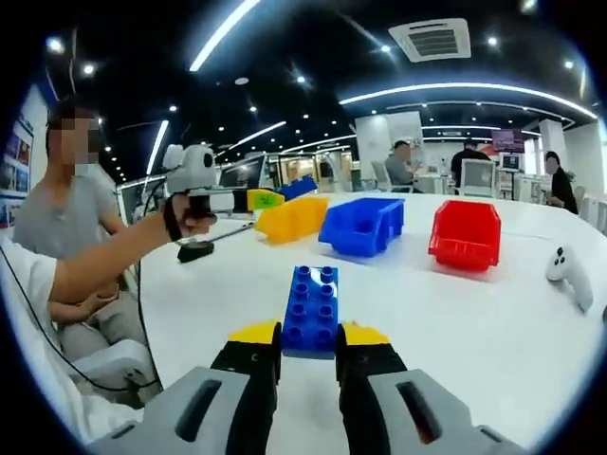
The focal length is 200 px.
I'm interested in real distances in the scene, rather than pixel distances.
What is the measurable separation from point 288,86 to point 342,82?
0.97 m

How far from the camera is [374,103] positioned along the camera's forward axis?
149.49 inches

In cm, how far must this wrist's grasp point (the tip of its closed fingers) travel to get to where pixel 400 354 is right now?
8.8

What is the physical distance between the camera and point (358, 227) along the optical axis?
0.45 meters

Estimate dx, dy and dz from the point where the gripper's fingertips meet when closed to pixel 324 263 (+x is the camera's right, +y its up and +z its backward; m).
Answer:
(0.017, -0.003, -0.208)

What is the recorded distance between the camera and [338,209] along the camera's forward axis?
40.0 centimetres

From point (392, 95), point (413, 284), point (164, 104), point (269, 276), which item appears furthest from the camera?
point (392, 95)

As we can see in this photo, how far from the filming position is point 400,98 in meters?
3.38

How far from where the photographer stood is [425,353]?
0.13 meters

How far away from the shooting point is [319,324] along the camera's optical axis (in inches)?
4.03

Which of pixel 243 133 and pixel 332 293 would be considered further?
pixel 243 133

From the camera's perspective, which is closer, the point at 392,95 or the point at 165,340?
the point at 165,340

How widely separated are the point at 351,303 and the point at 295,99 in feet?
13.62

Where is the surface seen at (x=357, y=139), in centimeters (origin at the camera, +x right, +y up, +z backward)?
(131.1, 238.4, -485.7)

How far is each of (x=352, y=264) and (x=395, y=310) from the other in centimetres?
12.9

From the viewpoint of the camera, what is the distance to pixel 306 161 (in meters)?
4.77

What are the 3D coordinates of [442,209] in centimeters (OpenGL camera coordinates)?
(22.1, 3.1, -27.4)

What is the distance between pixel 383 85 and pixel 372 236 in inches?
156.33

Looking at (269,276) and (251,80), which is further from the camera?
(251,80)

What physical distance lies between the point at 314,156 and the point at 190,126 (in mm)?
3106

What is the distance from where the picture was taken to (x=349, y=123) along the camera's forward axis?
188.23 inches

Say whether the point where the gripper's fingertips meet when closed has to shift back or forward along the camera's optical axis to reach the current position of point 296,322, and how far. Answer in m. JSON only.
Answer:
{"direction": "back", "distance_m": 0.025}

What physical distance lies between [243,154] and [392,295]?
542.8 centimetres

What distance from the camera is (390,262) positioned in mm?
303

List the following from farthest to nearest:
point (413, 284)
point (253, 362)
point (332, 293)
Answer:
point (413, 284), point (332, 293), point (253, 362)

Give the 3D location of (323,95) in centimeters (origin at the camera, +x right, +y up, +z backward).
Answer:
(31.3, 264.4, -330.4)

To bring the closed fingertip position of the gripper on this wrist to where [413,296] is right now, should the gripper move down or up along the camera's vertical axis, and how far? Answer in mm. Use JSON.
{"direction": "down", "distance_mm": 26}
